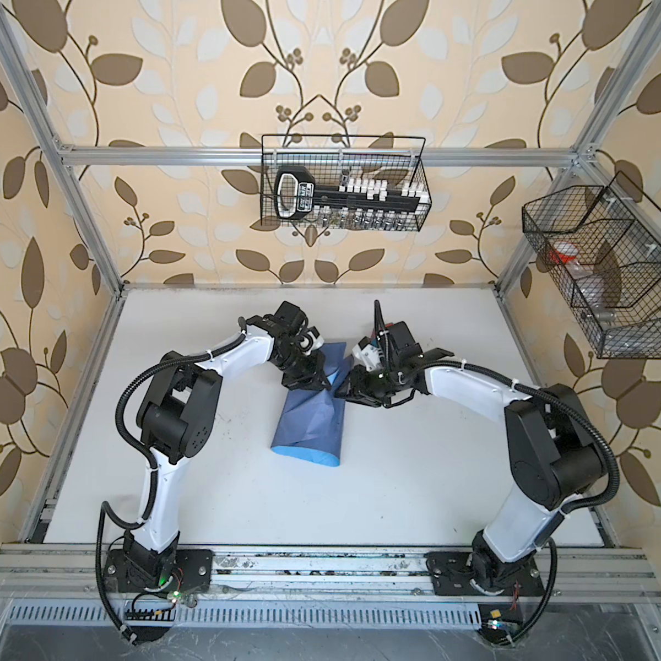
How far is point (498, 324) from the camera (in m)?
1.149
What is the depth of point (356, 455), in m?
0.901
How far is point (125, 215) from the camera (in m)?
1.072
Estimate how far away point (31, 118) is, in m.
0.855
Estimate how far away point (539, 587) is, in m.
0.733
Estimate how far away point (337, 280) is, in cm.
124.9
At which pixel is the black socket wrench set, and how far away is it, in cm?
(356, 203), 84.7 cm
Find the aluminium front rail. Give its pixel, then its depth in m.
(19, 573), 0.764 m
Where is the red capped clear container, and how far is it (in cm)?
(563, 252), 82.1 cm
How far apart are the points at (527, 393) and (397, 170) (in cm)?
61.3
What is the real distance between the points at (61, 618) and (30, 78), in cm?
103.0
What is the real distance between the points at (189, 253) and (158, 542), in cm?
77.7
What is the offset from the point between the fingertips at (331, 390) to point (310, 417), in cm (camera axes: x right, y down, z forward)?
-5.0, 5.0, -5.6
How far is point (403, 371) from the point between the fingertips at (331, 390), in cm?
24.8
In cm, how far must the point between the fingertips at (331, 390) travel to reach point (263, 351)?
28.4
